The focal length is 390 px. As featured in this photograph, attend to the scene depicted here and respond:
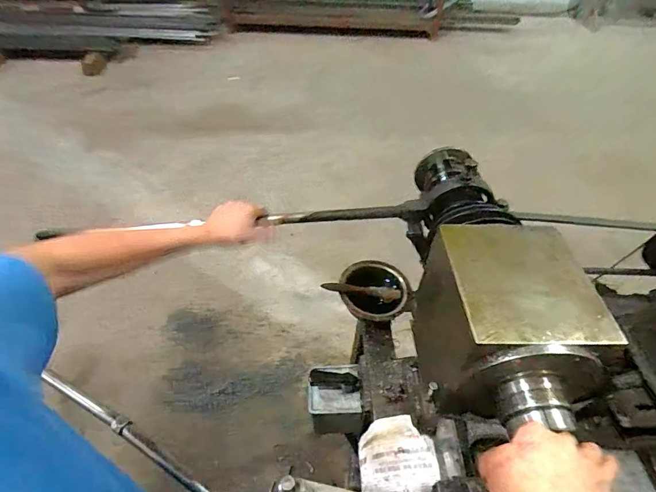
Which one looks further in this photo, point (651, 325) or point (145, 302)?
point (145, 302)

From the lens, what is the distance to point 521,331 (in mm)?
397

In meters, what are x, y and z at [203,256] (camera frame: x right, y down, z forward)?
(-0.538, 0.046, 1.700)

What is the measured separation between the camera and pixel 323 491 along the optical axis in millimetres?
397

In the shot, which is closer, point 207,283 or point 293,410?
point 293,410

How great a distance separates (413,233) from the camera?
2.054 feet

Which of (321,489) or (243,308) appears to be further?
(243,308)

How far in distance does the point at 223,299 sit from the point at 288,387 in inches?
19.07

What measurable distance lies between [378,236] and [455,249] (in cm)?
142.0

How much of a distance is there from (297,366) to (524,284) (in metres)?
1.11

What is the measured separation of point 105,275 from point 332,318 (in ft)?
3.91

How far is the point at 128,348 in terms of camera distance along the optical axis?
1495 mm

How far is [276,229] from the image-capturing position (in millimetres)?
1787

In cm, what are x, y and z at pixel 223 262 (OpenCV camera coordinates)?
(-45.7, 7.1, 171.3)

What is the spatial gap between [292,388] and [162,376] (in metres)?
0.47

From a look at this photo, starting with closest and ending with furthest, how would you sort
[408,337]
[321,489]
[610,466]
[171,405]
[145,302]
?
[610,466] → [321,489] → [408,337] → [171,405] → [145,302]

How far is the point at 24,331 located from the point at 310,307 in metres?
1.35

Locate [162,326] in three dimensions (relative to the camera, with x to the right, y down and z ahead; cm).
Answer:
(-64.6, 31.6, 153.6)

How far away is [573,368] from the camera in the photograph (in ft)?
1.35

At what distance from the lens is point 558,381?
1.341 feet

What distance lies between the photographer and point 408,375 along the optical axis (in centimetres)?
66.5

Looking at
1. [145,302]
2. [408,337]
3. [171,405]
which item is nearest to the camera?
[408,337]

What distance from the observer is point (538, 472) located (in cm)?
30.7
